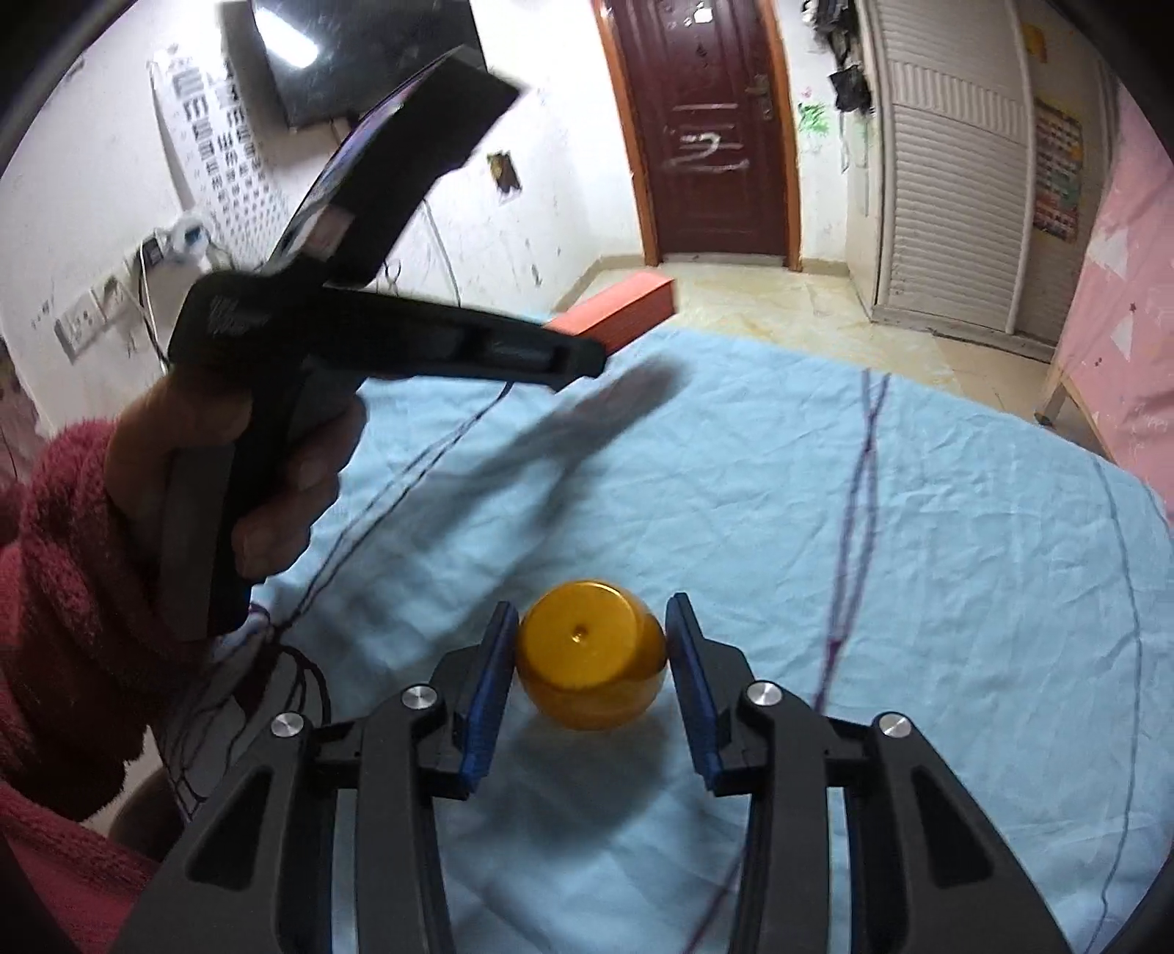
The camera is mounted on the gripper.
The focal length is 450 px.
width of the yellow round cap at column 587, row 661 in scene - 4 centimetres
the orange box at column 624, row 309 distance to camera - 21 centimetres
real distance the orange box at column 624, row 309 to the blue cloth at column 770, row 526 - 13 centimetres
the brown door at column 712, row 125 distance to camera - 166 centimetres
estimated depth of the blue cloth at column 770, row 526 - 16 centimetres
